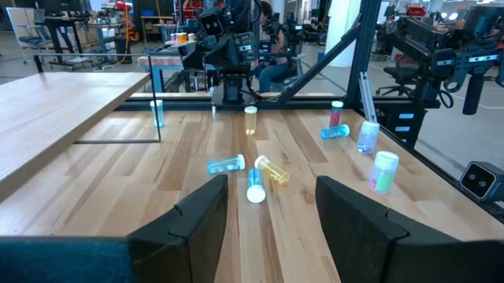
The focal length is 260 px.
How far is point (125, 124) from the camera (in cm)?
62.8
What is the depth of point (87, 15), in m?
4.548
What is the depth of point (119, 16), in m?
4.807
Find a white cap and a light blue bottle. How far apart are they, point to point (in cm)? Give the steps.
White cap: at (387, 158), depth ≈ 37.9 cm
Light blue bottle: at (340, 130), depth ≈ 58.4 cm
Offset in the image plane ≈ 5.1 cm
Depth offset = 58.4 - 37.9 = 20.5 cm
Distance = sqrt(offset in the image plane^2 + depth offset^2) = sqrt(5.1^2 + 20.5^2) = 21.1 cm
